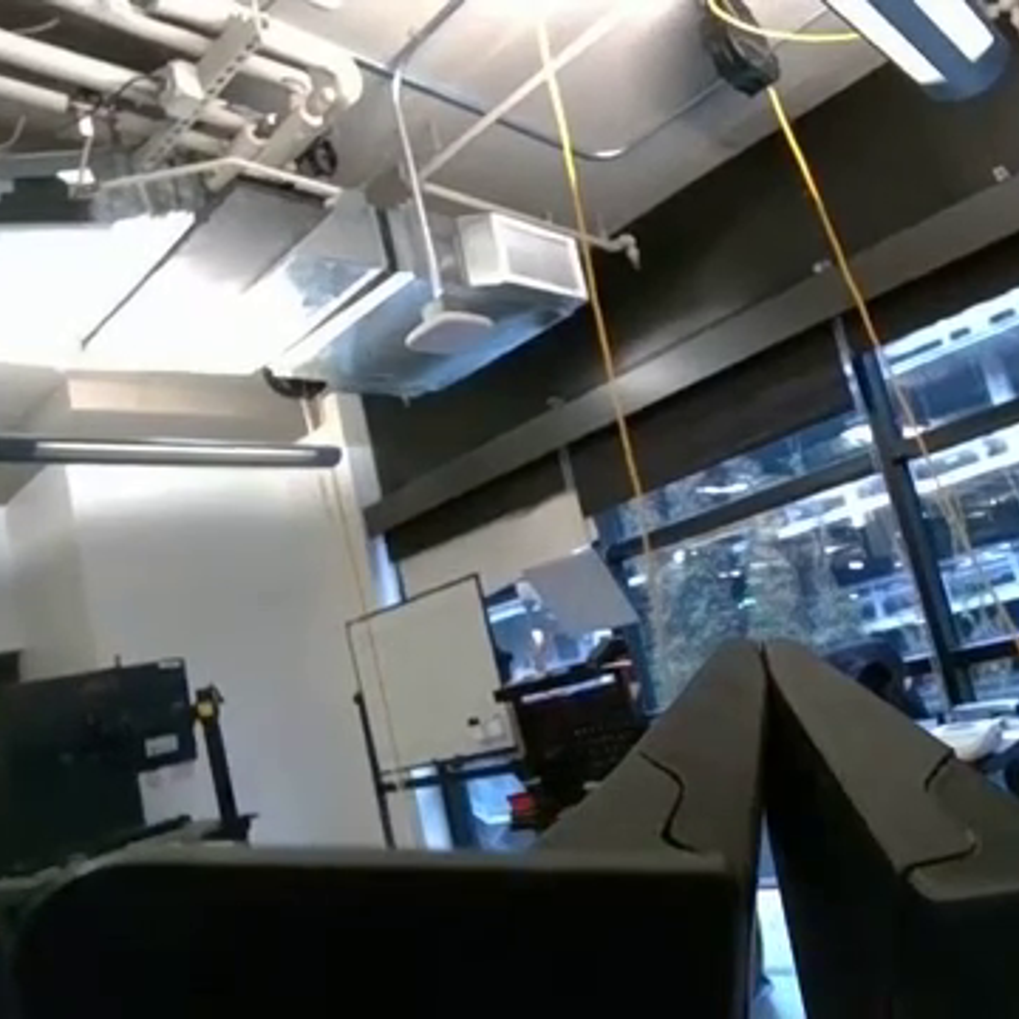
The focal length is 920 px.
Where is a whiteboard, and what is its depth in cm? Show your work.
Pixel: (425, 660)
Opposite edges: (410, 598), (446, 755)
Size in the image = sqrt((446 - 410)**2 + (755 - 598)**2) = 161 px
True size ~ 77.1 cm
Depth = focal length * true size / size in the image = 920 * 77.1 / 161 = 440.6 cm
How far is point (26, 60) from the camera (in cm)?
240.1
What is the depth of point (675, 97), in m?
3.242
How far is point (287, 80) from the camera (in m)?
2.657
